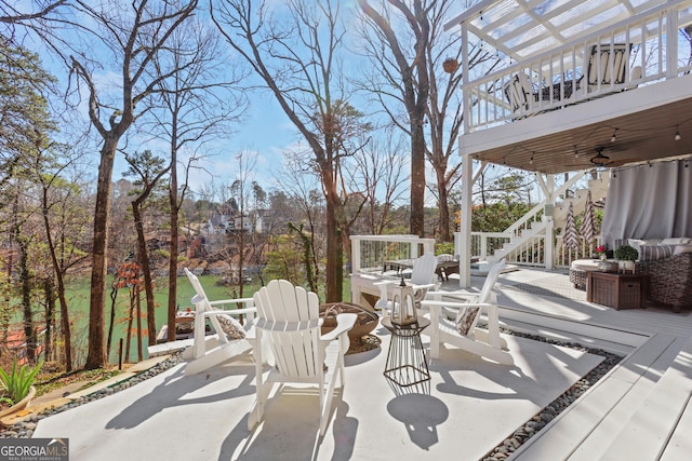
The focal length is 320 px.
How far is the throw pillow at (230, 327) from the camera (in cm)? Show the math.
Opposite edges: (221, 315), (238, 339)
True size ~ 32.4 cm
Apparent size = sqrt((238 - 221)**2 + (339 - 315)**2) = 29 px
Distance = focal length * true size / apparent size = 320 * 32.4 / 29 = 357.5 cm
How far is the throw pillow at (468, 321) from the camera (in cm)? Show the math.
Opposite edges: (476, 307), (462, 335)
True size ~ 34.0 cm
Apparent size = sqrt((476 - 462)**2 + (335 - 307)**2) = 31 px
Distance = focal length * true size / apparent size = 320 * 34.0 / 31 = 351.0 cm
